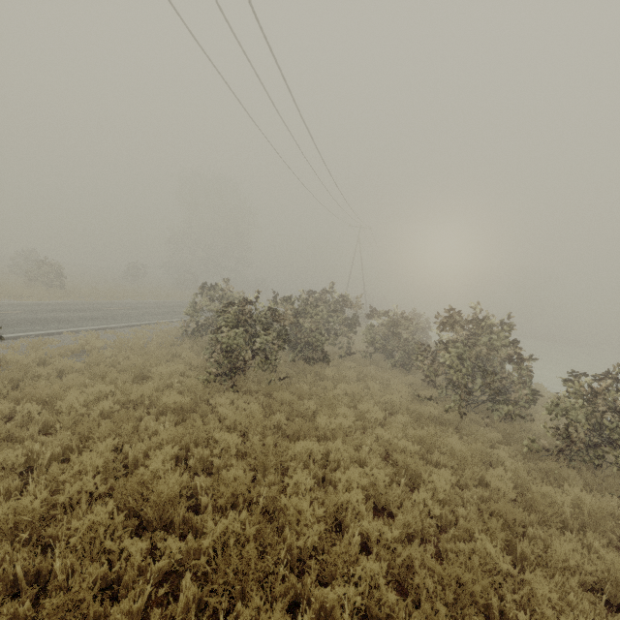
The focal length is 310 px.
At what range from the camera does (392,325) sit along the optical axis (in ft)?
49.4

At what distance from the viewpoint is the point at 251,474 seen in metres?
5.28

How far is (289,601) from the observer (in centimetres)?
374

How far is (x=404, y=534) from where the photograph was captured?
462cm

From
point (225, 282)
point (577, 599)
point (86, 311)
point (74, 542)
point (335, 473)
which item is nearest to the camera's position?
point (74, 542)

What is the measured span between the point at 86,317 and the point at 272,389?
39.0ft

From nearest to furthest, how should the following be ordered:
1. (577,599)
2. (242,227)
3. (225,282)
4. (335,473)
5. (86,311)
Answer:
(577,599) → (335,473) → (225,282) → (86,311) → (242,227)

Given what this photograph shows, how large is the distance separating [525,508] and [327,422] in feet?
13.6

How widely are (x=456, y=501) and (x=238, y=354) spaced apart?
6.45m

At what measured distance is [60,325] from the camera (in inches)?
527

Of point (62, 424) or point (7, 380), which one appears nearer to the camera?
point (62, 424)

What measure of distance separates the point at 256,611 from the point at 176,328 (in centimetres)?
1422

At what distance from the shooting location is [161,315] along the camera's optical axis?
19.7 meters

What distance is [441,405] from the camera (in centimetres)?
1049

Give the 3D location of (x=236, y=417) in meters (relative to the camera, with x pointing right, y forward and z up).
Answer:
(-1.68, 7.12, -2.46)

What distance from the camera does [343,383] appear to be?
1148cm

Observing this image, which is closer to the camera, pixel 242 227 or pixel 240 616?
pixel 240 616

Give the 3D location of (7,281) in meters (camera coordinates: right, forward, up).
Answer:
(-24.12, 24.70, 2.28)

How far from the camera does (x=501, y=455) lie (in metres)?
7.58
